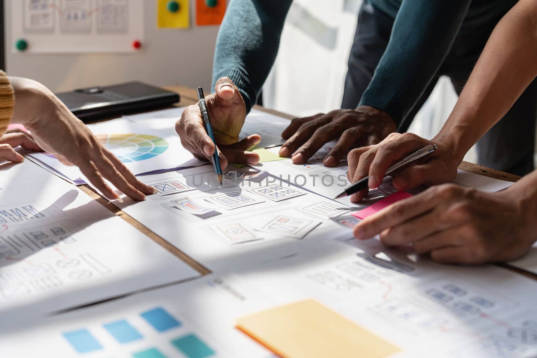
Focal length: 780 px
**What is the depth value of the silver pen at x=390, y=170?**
Depth: 80.9 cm.

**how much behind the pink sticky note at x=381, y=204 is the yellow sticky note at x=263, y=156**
Around 17.2 cm deeper.

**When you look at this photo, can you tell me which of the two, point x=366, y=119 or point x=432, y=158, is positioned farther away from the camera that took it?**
Point x=366, y=119 is the farther one.

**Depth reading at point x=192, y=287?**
That's 62.8 cm.

